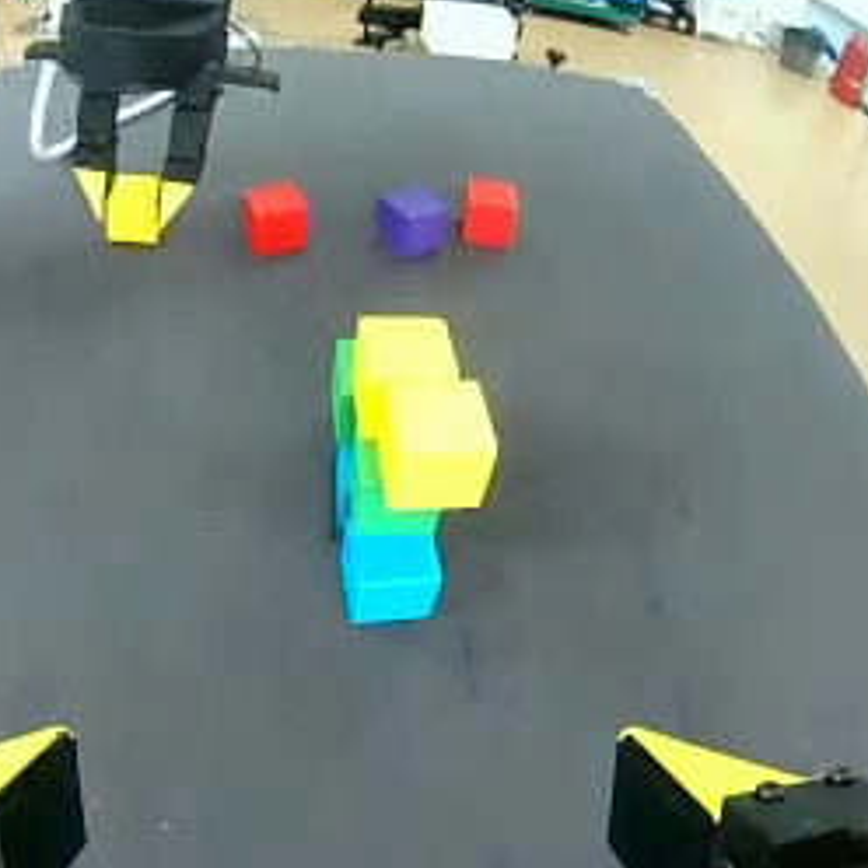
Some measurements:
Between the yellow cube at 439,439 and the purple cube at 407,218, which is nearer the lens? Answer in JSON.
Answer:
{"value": "yellow cube"}
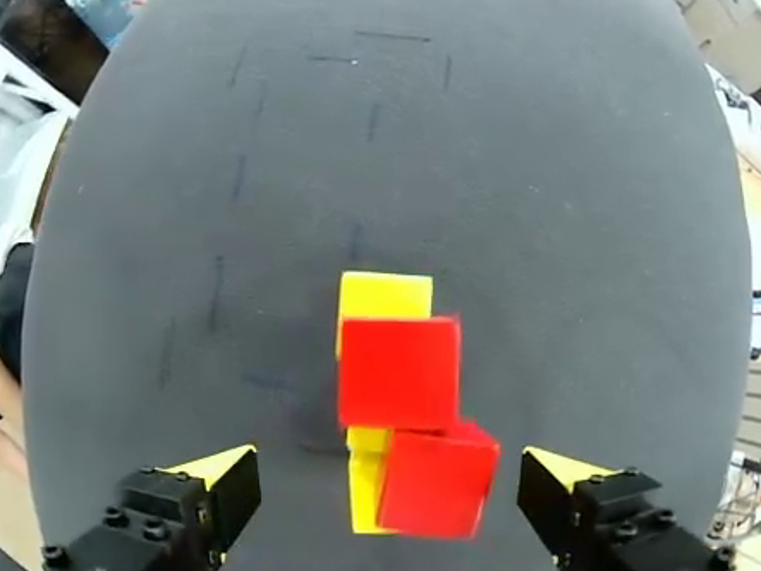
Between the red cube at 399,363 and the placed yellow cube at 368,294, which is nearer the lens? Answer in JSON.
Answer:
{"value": "red cube"}
